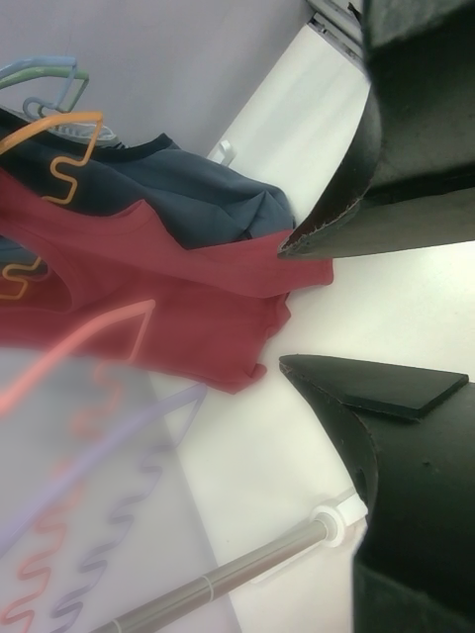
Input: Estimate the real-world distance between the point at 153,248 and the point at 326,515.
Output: About 43.0 cm
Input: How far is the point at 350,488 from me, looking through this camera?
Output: About 54.6 cm
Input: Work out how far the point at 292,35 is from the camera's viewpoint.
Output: About 70.5 cm
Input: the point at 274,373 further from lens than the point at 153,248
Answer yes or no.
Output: Yes
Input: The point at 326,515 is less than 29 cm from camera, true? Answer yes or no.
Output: No
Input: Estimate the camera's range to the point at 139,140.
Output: About 76.7 cm
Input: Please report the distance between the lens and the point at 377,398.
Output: About 8.3 cm
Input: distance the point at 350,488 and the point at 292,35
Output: About 78.0 cm
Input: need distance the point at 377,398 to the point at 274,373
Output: About 57.7 cm
